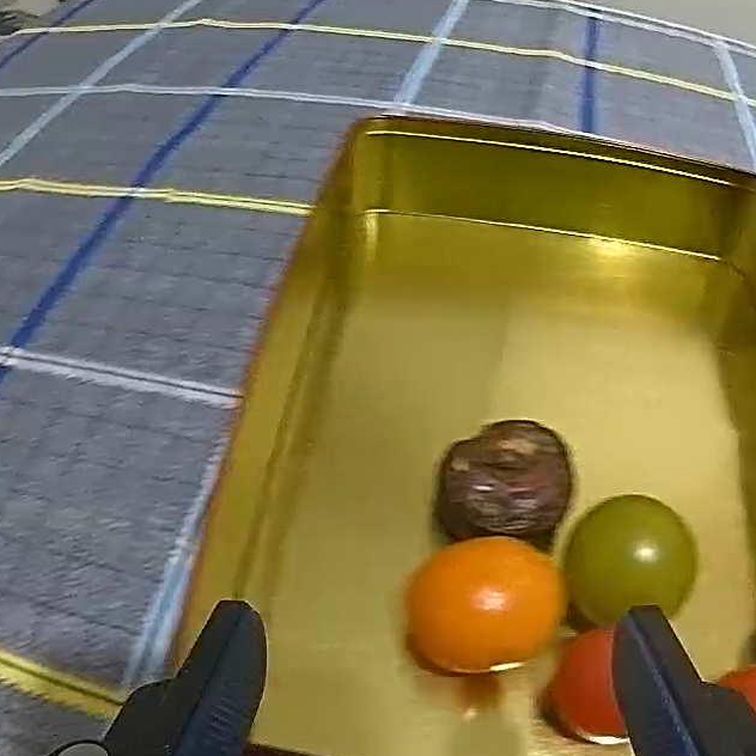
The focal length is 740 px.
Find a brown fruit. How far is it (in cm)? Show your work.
Position in the image: (507, 475)
Edges: (438, 475), (574, 486)
Size in pixels = √((574 − 438)² + (486 − 475)²) = 136 px
Real size ≈ 3.8 cm
Distance from the camera = focal length × real size ÷ size in pixels = 740 × 3.8 ÷ 136 = 20.7 cm
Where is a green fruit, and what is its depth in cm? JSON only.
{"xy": [627, 556], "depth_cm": 17.7}
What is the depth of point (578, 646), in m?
0.169
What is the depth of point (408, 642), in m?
0.190
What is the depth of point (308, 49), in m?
0.423
